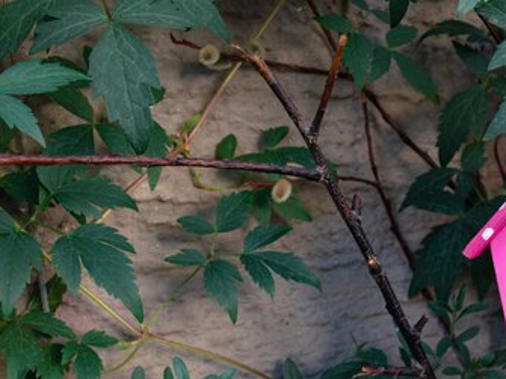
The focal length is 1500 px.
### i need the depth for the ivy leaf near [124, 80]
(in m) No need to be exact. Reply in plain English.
From the lens, the ivy leaf near [124, 80] is about 0.86 m away.

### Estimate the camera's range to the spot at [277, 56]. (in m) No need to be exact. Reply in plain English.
The depth at the spot at [277, 56] is 1.03 m.

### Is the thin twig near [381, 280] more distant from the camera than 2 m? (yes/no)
no

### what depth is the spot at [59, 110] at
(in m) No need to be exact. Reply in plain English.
The depth of the spot at [59, 110] is 0.97 m.

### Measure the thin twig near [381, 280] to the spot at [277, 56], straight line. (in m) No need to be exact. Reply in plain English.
The distance separating the thin twig near [381, 280] and the spot at [277, 56] is roughly 0.20 m.

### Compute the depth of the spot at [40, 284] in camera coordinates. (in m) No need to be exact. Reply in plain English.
From the look of it, the spot at [40, 284] is 0.98 m from the camera.

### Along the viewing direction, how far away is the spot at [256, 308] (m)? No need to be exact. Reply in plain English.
From the lens, the spot at [256, 308] is about 1.07 m away.

